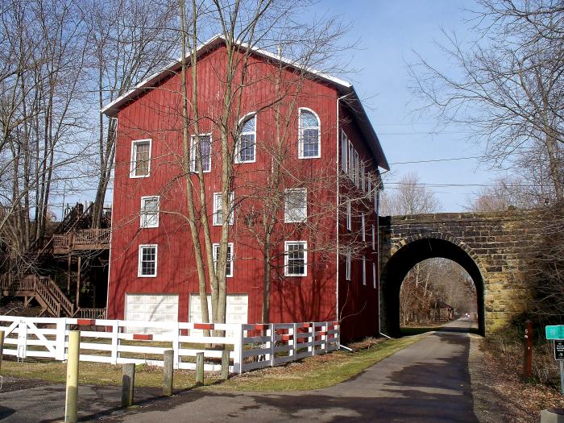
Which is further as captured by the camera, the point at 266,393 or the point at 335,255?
the point at 335,255

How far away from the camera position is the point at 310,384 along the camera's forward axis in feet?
38.7

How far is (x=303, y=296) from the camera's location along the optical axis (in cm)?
2195

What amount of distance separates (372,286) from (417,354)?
10177 mm

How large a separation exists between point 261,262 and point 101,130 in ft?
48.6

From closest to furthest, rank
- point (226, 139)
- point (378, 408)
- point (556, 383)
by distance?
1. point (378, 408)
2. point (556, 383)
3. point (226, 139)

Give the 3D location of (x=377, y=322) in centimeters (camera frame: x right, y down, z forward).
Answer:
(509, 593, 3067)

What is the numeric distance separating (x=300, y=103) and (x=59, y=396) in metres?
15.2

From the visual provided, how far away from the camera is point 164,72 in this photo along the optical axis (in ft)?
78.8

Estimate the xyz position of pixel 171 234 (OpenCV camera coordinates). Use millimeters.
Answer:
(-4631, 977, 24031)

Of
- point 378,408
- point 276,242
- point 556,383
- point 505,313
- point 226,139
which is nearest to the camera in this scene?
point 378,408

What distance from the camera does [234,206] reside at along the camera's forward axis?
637 inches

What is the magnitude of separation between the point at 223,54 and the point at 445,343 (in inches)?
622

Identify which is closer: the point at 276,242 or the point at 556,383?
the point at 556,383

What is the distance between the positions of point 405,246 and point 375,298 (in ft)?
10.6

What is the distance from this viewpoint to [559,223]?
11586mm

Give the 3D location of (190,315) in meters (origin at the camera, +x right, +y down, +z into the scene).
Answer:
(-3.72, 4.23, 23.38)

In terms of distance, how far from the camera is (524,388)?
41.0ft

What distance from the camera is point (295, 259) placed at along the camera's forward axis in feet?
72.8

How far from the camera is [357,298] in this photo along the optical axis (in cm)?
2539

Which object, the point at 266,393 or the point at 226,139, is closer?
the point at 266,393

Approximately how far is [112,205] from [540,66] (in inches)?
789

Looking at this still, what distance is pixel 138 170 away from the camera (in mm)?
22688
